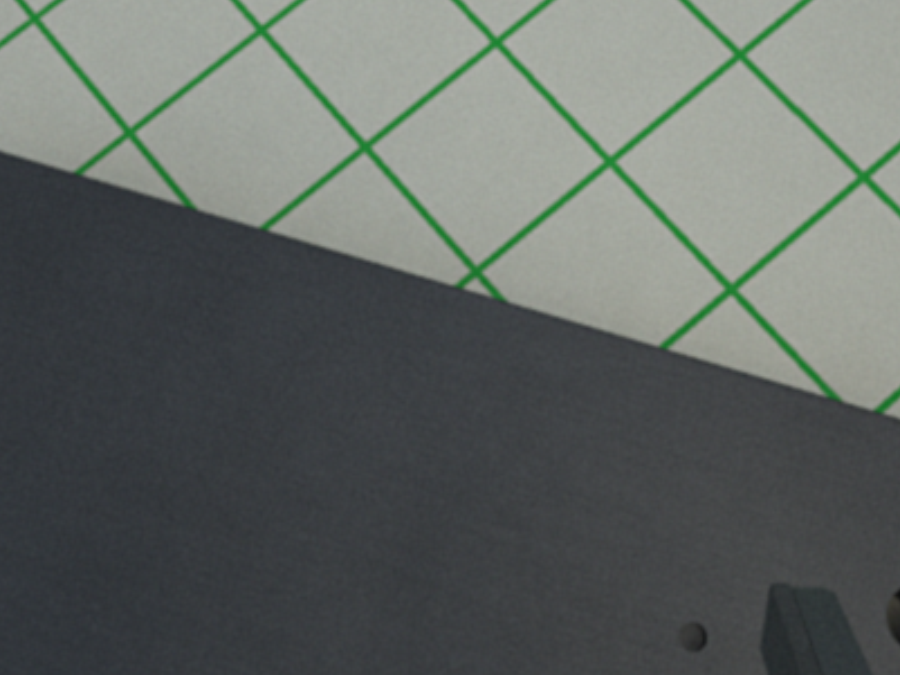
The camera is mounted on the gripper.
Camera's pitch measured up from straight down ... 14°
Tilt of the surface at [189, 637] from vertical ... 90°
